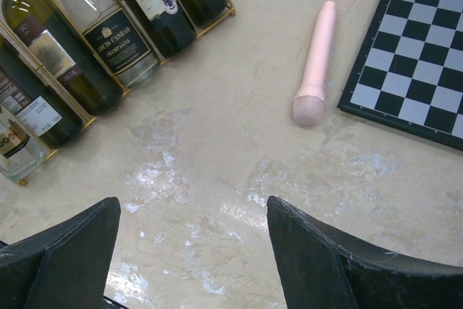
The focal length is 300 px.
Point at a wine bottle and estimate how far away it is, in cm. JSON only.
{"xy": [45, 32], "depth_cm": 42.7}
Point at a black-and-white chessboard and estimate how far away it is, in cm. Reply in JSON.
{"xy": [411, 84], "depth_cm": 45.0}
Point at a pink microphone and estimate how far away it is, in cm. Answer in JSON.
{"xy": [309, 98], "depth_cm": 44.2}
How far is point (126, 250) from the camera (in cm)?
47.0
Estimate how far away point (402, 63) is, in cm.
46.2
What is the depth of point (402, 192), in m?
0.428
